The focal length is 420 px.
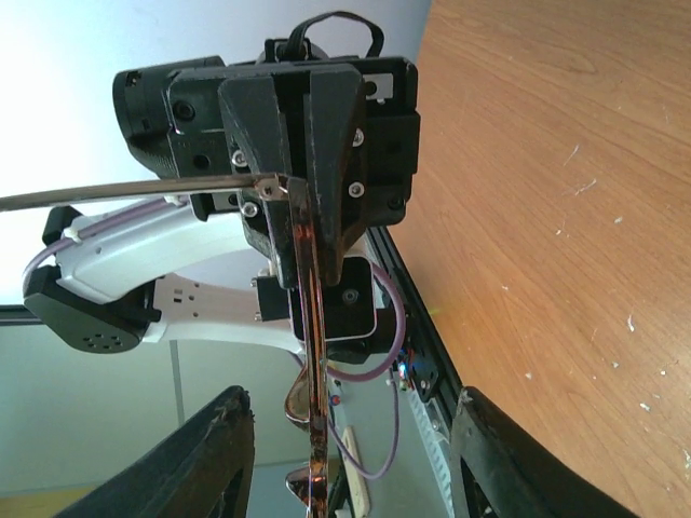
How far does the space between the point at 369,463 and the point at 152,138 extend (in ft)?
2.361

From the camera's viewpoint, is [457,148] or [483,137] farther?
[457,148]

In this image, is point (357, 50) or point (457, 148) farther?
point (357, 50)

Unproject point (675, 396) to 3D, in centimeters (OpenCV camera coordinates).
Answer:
(19.3, 8.2, 24.4)

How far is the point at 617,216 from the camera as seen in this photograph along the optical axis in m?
0.281

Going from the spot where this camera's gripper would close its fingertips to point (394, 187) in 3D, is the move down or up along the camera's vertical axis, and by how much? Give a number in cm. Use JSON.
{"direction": "up", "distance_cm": 6.4}

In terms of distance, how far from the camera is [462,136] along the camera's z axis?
469mm

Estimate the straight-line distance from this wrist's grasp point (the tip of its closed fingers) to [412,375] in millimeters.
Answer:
496

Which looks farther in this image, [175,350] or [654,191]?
[175,350]

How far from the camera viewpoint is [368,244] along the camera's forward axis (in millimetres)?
764

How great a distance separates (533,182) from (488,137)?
3.38 inches

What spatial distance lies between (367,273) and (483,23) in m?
0.356

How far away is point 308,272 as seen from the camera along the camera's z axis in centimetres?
10.2

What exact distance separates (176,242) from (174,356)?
89.1cm

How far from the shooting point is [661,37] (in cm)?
25.3

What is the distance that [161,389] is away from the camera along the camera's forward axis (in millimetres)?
1150

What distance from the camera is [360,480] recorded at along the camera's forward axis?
0.770 m

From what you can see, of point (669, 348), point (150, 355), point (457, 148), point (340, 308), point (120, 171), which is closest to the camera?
point (340, 308)

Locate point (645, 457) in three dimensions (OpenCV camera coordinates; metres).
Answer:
(0.187, 0.125, 0.261)

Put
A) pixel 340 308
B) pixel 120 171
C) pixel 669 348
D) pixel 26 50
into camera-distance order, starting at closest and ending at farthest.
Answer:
pixel 340 308 < pixel 669 348 < pixel 26 50 < pixel 120 171

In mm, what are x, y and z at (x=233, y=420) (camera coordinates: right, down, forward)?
(-21, 31, 81)

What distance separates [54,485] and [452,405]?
4.388ft

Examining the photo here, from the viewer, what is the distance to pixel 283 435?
1340 mm

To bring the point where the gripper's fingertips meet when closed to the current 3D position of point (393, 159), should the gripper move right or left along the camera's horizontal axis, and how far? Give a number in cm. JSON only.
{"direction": "right", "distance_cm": 2.0}

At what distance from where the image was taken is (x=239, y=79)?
14.6cm

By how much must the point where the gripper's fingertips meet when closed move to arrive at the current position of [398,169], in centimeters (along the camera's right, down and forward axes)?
(2.2, -7.1, 9.1)

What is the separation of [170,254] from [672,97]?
1.158 ft
